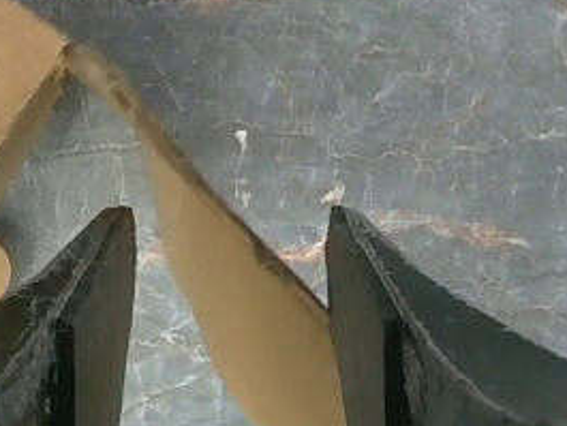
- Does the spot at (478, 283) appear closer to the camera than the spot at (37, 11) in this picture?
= No.
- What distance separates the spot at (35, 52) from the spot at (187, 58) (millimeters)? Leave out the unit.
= 206
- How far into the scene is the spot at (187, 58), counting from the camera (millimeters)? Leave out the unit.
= 308
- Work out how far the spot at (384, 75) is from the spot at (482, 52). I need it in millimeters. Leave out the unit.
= 46
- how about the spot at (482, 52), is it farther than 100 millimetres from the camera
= Yes.
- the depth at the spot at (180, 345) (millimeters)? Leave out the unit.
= 341
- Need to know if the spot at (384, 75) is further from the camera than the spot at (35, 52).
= Yes.
